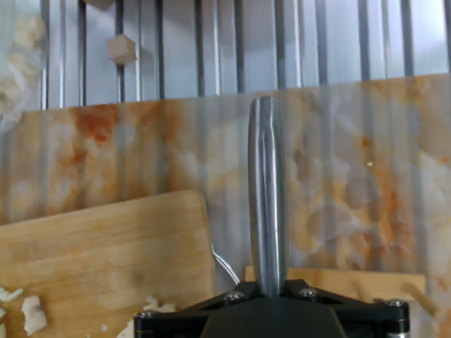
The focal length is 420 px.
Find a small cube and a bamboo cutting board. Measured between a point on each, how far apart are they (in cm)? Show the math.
Small cube: at (119, 45), depth ≈ 40.8 cm
Bamboo cutting board: at (103, 256), depth ≈ 39.4 cm
Difference in the image plane ≈ 20.0 cm
Depth difference = 40.8 - 39.4 = 1.4 cm
Total distance = √(difference in the image plane² + depth difference²) = √(20.0² + 1.4²) = 20.0 cm
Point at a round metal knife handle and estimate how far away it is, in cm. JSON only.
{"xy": [268, 278], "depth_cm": 14.8}
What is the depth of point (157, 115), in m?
0.419
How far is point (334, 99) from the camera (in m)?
0.404
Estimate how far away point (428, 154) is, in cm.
39.2
